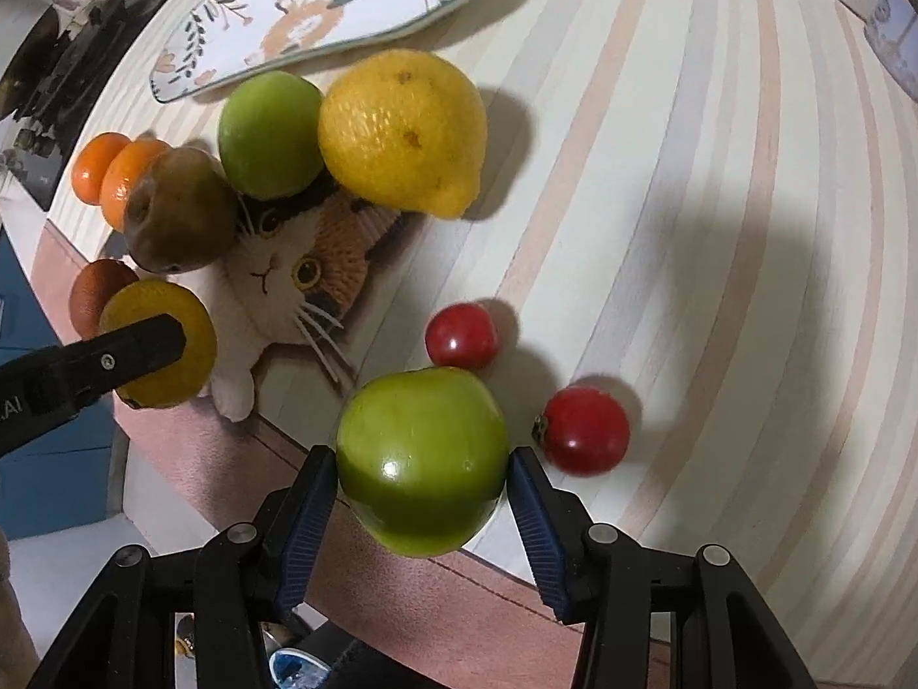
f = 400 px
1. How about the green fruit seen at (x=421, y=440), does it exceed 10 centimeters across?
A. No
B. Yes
A
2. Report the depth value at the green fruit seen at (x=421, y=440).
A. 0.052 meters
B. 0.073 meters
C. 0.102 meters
C
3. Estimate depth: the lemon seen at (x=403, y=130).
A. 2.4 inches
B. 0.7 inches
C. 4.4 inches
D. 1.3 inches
C
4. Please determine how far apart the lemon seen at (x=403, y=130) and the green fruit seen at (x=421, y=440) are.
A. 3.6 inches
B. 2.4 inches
A
